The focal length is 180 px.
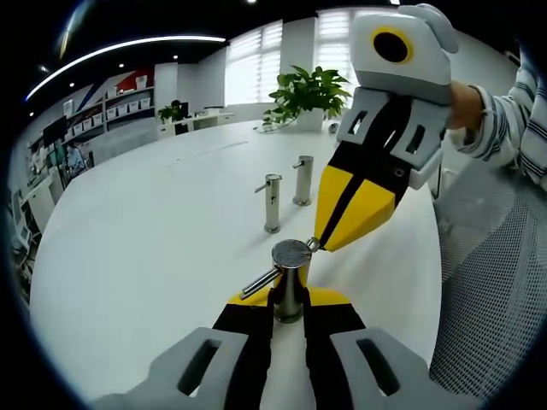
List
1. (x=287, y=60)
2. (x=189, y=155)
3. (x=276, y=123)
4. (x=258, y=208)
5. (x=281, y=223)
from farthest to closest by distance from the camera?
(x=287, y=60) → (x=276, y=123) → (x=189, y=155) → (x=258, y=208) → (x=281, y=223)

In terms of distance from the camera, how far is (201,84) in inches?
149.70

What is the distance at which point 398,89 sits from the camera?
0.091 m

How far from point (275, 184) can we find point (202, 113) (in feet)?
12.933

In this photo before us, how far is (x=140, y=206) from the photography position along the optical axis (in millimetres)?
225

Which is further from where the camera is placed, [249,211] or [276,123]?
[276,123]

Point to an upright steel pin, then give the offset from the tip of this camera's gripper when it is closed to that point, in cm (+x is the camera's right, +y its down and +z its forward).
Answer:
(291,272), offset (-0.1, -2.9, -3.4)

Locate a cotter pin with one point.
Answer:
[258,283]

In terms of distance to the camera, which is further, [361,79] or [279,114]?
[279,114]

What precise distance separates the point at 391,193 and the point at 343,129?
0.062 metres

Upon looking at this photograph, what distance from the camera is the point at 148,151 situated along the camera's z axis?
1.842 ft

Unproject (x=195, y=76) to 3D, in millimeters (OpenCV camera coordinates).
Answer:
(-2670, -3934, 3808)

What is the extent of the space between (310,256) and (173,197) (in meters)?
0.258

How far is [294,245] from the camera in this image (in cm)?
9.1

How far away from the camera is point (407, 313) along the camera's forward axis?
10.7cm

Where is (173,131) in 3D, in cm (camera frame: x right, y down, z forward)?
(-169.5, -118.3, 219.5)

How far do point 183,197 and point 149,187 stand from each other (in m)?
0.114

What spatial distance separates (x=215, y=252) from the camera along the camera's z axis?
0.542 feet

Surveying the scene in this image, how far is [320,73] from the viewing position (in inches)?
27.37
